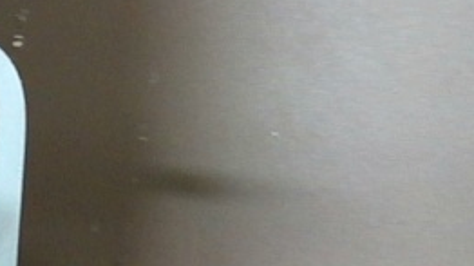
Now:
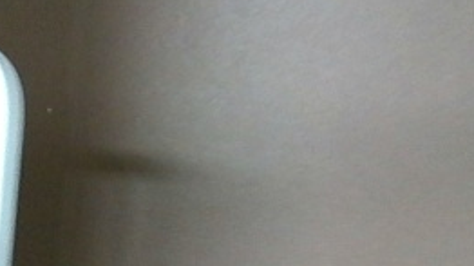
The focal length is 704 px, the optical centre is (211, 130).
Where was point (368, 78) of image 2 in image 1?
out of view
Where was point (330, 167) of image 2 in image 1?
out of view
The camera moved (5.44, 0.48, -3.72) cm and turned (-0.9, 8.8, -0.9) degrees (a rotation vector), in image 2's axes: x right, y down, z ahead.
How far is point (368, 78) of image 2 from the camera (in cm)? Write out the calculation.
Match in image 1: out of view, so can't triangulate
Depth ≈ 29.1 cm
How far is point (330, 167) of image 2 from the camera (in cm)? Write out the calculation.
Match in image 1: out of view, so can't triangulate
Depth ≈ 29.3 cm
